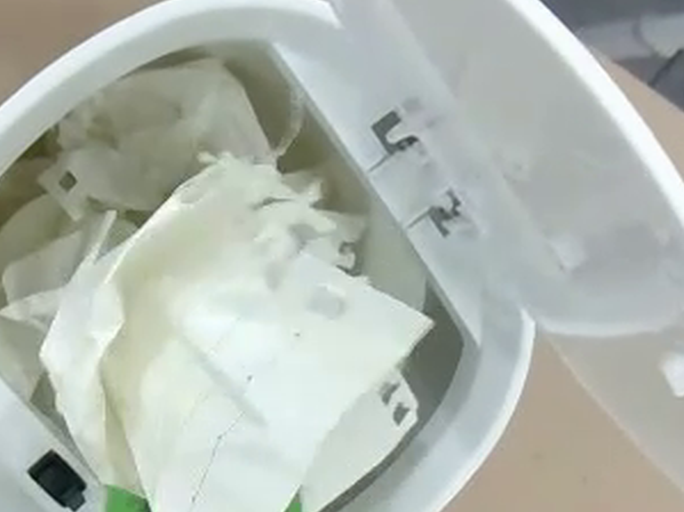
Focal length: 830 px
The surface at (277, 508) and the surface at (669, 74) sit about 62.1 inches from each other.
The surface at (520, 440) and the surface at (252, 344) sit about 10.4 inches from each other.
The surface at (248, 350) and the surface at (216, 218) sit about 1.0 inches from each other.
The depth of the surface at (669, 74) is 59.3 inches.
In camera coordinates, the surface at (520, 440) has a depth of 14.4 inches.
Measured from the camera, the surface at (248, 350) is 5.1 inches away.
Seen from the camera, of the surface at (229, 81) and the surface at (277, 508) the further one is the surface at (229, 81).
